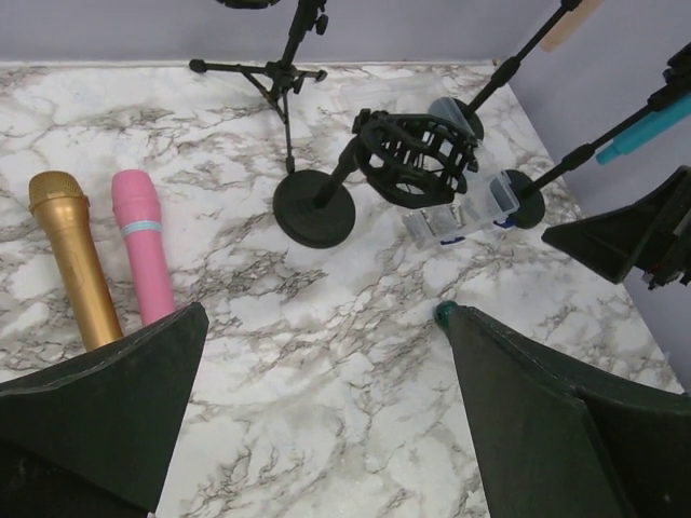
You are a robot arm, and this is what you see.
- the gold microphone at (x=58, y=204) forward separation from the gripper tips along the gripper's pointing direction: 0.21 meters
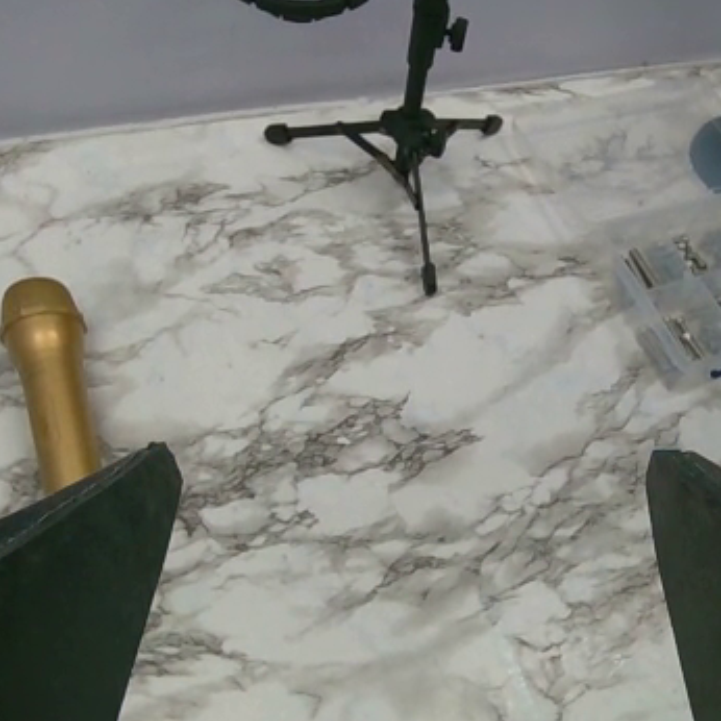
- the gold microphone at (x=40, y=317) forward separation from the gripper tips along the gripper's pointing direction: 0.26 meters
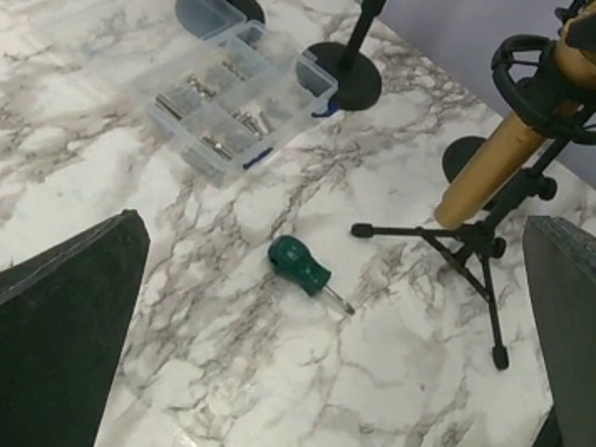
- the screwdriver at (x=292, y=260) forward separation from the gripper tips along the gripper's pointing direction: 0.22 meters
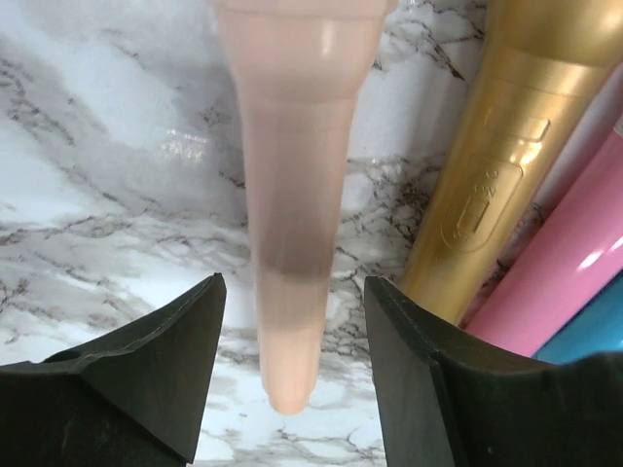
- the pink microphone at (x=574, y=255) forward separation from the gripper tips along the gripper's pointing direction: 0.01 meters
